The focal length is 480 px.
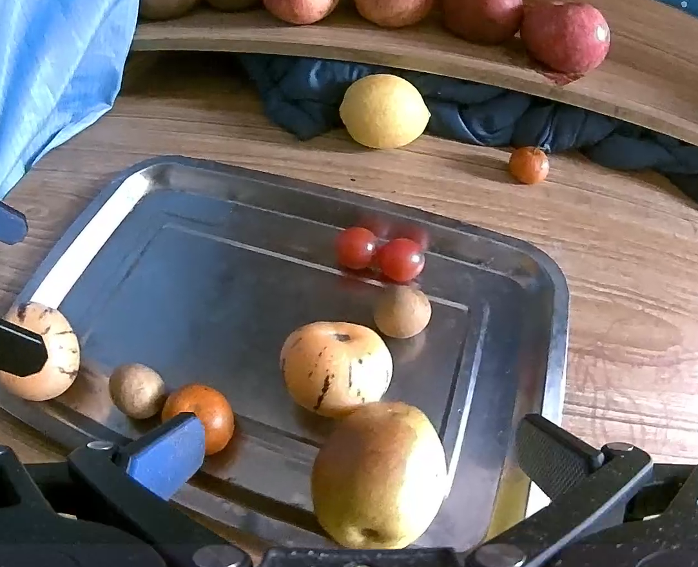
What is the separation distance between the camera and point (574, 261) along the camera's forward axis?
291 mm

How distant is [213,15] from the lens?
1.230ft

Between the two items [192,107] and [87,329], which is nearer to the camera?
[87,329]

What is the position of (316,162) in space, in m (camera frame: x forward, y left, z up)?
(0.346, 0.024, 0.089)

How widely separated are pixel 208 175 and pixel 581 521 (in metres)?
0.30

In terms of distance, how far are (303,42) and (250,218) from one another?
15.1cm

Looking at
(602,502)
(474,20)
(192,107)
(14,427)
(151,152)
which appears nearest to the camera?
(602,502)

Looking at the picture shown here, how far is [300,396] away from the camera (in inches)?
7.96

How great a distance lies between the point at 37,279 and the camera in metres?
0.25

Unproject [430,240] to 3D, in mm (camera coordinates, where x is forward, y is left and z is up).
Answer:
(287, -49, 26)

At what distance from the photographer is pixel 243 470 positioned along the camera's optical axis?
0.21 metres

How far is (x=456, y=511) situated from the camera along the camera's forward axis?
195 millimetres

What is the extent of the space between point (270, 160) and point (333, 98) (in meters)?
0.07

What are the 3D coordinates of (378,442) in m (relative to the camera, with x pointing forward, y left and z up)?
(0.166, -0.010, -0.057)

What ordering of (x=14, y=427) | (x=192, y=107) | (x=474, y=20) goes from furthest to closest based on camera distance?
(x=192, y=107), (x=474, y=20), (x=14, y=427)

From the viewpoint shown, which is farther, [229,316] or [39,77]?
[39,77]

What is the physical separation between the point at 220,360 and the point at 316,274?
75 mm

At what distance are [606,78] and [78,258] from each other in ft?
1.36

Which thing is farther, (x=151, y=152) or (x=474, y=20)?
(x=151, y=152)

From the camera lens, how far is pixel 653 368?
241 millimetres

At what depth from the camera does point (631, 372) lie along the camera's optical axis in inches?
9.44

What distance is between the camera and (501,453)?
8.37 inches

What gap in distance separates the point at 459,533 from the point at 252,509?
0.09 m
